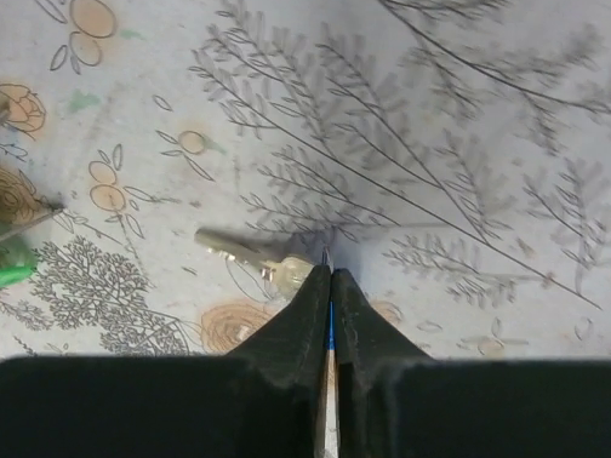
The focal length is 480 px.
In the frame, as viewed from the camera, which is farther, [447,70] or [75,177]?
[75,177]

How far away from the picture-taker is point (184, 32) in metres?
0.13

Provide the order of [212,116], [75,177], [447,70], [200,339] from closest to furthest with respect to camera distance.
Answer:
1. [447,70]
2. [212,116]
3. [75,177]
4. [200,339]

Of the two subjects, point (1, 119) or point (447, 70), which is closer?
point (447, 70)

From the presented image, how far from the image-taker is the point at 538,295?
0.523 feet

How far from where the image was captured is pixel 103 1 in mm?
128

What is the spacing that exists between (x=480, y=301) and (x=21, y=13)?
16.8cm

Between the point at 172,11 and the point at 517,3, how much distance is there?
8.8 cm

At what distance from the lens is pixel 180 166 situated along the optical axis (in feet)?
0.51

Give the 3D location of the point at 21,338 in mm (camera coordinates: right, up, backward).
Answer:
(-131, -50, -226)

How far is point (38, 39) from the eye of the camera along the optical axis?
0.14 metres

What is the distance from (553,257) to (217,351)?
0.453 ft

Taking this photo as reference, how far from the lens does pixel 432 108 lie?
12.9cm

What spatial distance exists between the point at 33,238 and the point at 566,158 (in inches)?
7.39

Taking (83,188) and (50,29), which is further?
(83,188)

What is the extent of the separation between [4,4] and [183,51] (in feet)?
0.17

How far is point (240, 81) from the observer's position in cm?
13.5

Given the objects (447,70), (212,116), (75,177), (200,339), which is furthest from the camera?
(200,339)

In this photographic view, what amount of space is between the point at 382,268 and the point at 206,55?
0.290 ft

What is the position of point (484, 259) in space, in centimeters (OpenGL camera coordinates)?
(6.0, -1.0, -15.5)

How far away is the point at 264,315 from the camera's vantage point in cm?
18.9

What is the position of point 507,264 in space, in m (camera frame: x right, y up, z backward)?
(0.067, -0.012, -0.154)

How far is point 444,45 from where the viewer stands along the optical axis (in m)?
0.12
